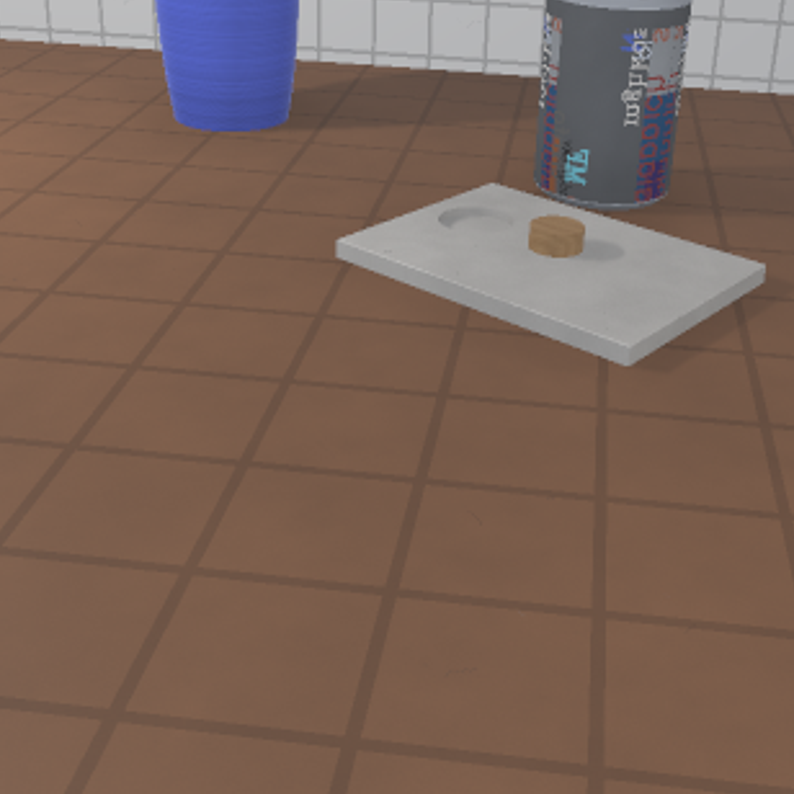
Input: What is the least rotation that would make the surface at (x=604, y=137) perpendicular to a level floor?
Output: 0 degrees
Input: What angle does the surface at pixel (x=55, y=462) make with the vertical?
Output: 90 degrees
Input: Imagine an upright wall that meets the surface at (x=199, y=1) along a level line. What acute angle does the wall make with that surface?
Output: 2 degrees
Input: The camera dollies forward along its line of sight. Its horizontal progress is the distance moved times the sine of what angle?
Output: 61 degrees
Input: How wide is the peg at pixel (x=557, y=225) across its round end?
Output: 2.6 cm
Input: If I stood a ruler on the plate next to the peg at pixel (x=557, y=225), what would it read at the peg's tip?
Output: 1.1 cm
